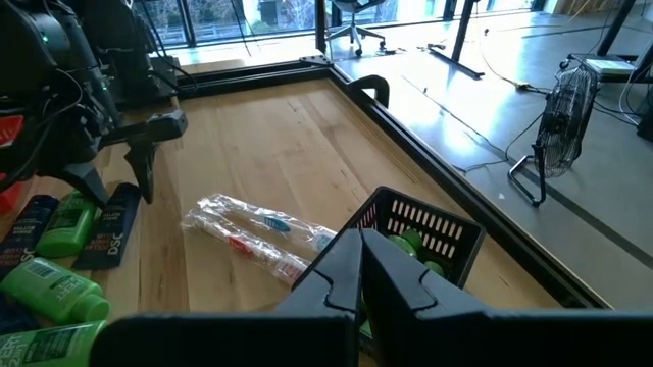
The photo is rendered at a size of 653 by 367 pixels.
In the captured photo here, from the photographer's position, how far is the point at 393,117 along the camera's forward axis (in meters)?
0.551

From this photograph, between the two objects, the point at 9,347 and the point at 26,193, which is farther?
the point at 26,193

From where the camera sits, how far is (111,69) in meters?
0.577

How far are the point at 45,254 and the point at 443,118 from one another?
2.334 meters

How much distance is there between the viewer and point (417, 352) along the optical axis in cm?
5.7

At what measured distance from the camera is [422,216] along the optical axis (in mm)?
339

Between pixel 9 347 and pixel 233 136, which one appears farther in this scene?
pixel 233 136

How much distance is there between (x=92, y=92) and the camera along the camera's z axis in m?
0.321

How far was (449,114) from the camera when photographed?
93.63 inches

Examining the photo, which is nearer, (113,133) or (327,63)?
(113,133)

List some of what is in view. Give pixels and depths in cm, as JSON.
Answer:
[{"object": "floor fan", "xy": [564, 116], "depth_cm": 155.8}]

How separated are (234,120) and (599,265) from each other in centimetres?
159.6

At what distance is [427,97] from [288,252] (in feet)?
8.196

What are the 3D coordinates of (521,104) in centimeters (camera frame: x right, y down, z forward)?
(143.9, -59.9, 251.6)

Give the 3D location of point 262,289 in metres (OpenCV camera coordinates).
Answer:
(-0.068, 0.101, 0.315)

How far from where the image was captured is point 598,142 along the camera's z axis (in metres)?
2.131

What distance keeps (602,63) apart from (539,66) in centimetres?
48.7

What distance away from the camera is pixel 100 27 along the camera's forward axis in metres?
0.498
